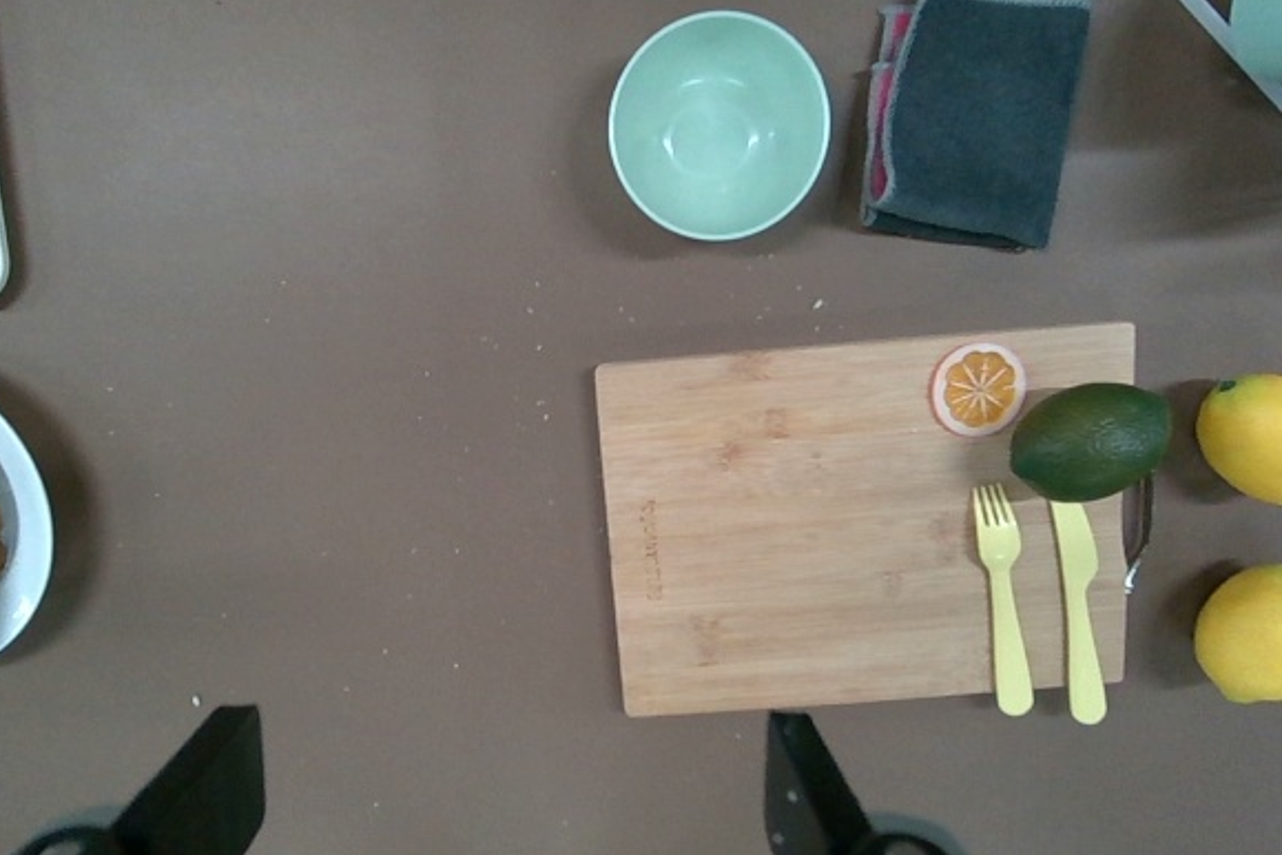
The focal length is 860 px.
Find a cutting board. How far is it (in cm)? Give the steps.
Position in the image: (791, 543)
Opposite edges: (863, 344), (891, 697)
Apparent span = √((891 − 863)² + (697 − 344)²) = 354 px
True span ≈ 23.6 cm
Depth = focal length × true span / apparent span = 860 × 23.6 / 354 = 57.3 cm
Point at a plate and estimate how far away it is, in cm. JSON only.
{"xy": [1, 605], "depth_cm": 57.4}
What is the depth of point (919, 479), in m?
0.537
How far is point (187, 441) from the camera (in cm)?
56.9
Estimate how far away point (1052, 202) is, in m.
0.498
